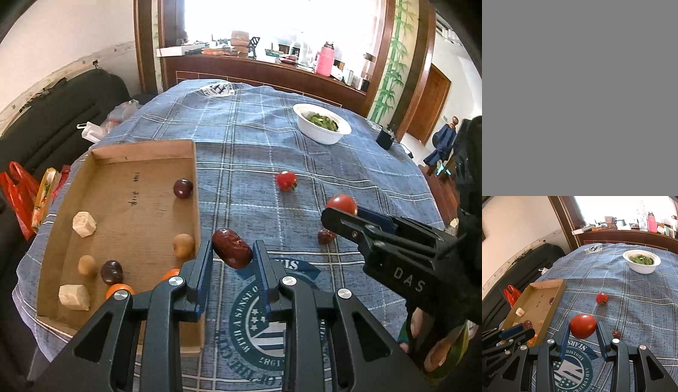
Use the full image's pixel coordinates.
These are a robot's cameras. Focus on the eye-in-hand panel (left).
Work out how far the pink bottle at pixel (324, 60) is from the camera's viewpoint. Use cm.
59.2 cm
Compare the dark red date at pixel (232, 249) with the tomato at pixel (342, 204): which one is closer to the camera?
the dark red date
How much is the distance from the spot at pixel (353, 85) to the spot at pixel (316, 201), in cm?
75.9 cm
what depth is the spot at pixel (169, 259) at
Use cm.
20.1 cm
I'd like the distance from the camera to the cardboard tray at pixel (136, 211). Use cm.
23.6 cm
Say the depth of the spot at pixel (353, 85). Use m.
0.611 m
